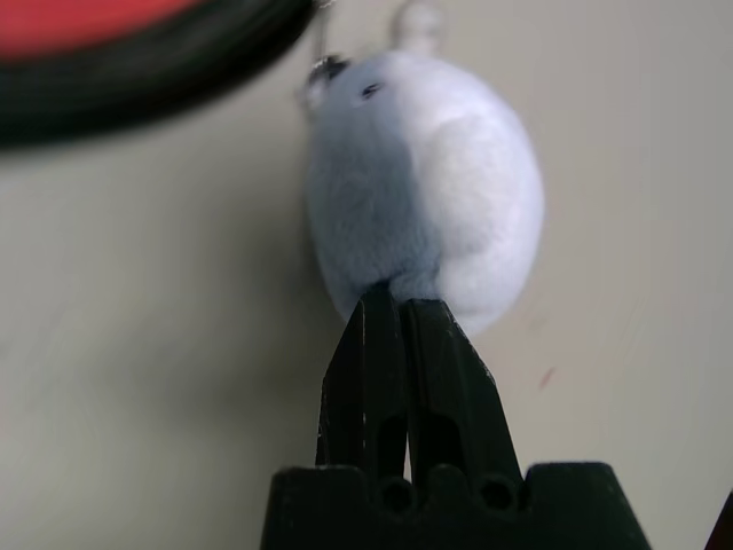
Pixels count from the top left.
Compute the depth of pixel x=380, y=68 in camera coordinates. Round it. Approximately 13 centimeters.
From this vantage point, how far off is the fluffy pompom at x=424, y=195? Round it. Approximately 12 centimeters.
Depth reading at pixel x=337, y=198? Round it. Approximately 13 centimeters.
